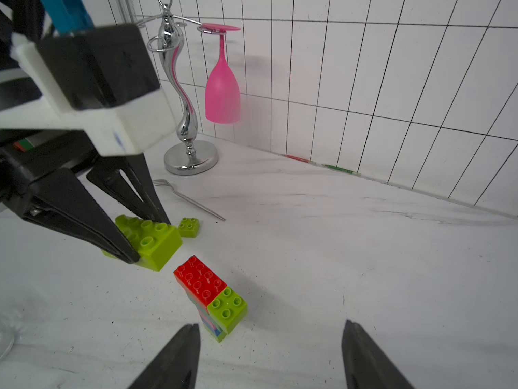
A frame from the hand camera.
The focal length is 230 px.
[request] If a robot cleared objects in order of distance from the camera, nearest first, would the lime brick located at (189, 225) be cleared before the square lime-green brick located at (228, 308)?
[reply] no
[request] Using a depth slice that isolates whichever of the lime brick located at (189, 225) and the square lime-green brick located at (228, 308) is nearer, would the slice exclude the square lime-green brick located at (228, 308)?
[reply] no
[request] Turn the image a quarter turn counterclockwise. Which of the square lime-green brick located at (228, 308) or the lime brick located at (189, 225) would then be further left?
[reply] the lime brick
